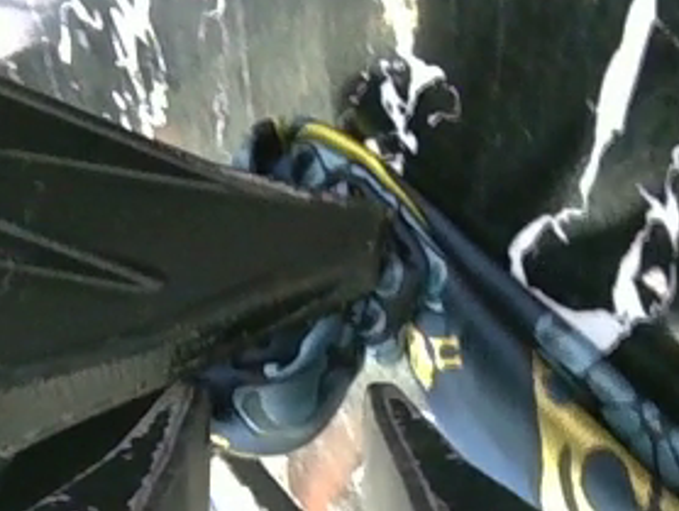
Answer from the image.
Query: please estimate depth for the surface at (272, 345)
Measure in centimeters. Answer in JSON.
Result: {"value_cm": 14.6}
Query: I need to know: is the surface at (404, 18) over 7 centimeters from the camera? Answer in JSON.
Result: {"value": true}
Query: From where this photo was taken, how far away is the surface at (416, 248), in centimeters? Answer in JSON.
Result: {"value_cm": 15.0}
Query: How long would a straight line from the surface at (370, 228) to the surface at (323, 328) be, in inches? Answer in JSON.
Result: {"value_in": 0.7}
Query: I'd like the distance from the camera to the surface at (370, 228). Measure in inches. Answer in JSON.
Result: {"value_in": 5.7}
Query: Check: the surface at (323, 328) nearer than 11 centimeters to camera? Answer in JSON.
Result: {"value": false}
